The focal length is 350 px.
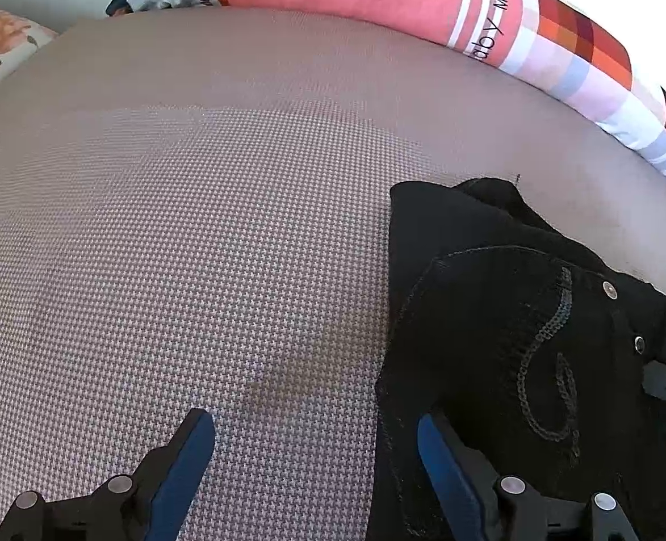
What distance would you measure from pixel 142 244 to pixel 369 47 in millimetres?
308

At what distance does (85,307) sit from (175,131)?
5.04 inches

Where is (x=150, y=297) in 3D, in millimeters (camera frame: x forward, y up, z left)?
(140, -10, 81)

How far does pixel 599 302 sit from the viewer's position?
11.4 cm

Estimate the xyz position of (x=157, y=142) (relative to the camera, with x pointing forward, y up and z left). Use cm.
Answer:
(19.2, 8.5, 10.8)

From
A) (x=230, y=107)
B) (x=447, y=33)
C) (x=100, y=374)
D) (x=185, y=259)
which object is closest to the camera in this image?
(x=100, y=374)

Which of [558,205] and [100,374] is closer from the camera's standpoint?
[100,374]

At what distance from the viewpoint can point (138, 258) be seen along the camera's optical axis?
149mm

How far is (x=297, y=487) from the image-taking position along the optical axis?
112 mm

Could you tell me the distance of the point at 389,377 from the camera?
12.5 centimetres

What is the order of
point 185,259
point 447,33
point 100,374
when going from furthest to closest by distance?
point 447,33
point 185,259
point 100,374

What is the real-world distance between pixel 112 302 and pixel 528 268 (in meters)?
0.177

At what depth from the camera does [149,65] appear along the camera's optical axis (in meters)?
0.247

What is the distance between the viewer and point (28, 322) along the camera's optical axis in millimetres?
120

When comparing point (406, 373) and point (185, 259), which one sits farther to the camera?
point (185, 259)

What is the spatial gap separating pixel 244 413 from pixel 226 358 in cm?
2.4

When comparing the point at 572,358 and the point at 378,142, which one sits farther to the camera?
the point at 378,142

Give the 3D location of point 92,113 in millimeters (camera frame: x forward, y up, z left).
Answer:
(204, 130, 180)

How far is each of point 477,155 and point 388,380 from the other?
20.0 cm

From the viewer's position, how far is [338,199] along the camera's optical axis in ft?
0.619

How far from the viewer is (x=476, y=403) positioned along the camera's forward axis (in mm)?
105

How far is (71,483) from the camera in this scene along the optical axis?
91 mm

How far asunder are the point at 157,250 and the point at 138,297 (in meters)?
0.026
